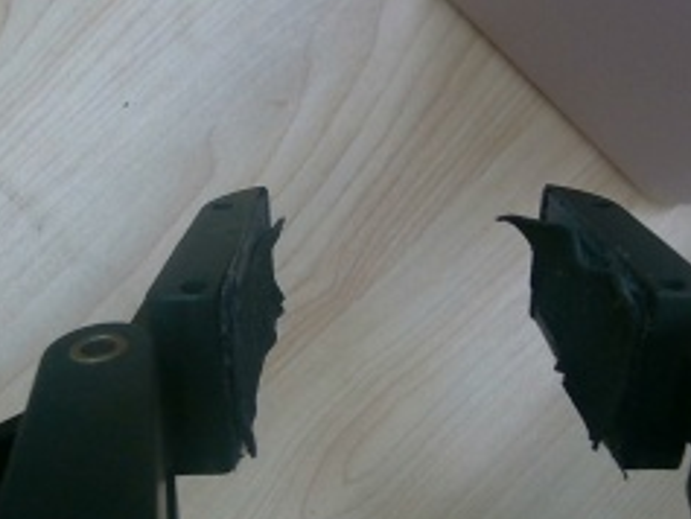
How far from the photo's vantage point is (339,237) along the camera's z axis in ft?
0.789

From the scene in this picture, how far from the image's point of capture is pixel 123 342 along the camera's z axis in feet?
0.254

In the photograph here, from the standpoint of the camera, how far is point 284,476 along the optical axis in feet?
0.775

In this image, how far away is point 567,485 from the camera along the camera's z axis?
237 mm

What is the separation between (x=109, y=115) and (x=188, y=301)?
7.41 inches

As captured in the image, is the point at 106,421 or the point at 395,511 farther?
the point at 395,511

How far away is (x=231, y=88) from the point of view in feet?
0.801

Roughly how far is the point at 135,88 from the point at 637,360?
217 mm

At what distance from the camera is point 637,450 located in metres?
0.084

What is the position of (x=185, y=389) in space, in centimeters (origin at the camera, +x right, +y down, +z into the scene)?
(-2.1, 1.7, 8.2)

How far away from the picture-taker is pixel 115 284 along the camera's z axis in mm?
240

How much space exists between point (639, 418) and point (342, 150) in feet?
0.581

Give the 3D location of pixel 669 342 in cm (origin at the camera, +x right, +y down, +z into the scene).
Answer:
(4.0, 1.0, 7.7)

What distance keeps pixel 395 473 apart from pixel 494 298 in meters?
0.075

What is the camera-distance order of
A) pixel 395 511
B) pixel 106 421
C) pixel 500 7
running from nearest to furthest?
pixel 106 421 < pixel 500 7 < pixel 395 511

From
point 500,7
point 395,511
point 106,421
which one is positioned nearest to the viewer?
point 106,421

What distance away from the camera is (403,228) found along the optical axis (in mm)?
241

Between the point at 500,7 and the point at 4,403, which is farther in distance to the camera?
the point at 4,403

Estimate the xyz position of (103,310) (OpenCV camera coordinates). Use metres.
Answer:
(-0.090, 0.019, 0.240)

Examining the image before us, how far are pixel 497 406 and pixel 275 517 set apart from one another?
0.303 ft

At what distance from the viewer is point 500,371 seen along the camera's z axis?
0.780ft
